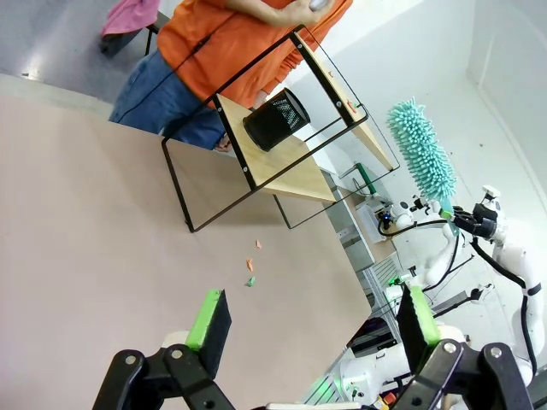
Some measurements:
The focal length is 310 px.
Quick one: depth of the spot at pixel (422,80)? Approximately 2.814m.
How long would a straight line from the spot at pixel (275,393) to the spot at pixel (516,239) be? Approximately 0.765m.
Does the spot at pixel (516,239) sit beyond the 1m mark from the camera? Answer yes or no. No.
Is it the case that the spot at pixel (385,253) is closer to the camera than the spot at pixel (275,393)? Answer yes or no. No.
